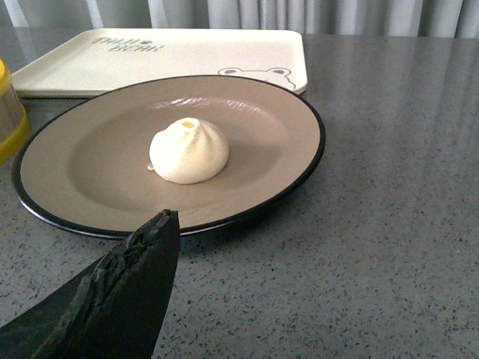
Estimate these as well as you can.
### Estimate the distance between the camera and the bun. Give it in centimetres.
26.5

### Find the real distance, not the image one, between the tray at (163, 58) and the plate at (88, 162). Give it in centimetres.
33.3

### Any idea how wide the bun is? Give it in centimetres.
5.8

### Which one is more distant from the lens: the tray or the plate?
tray

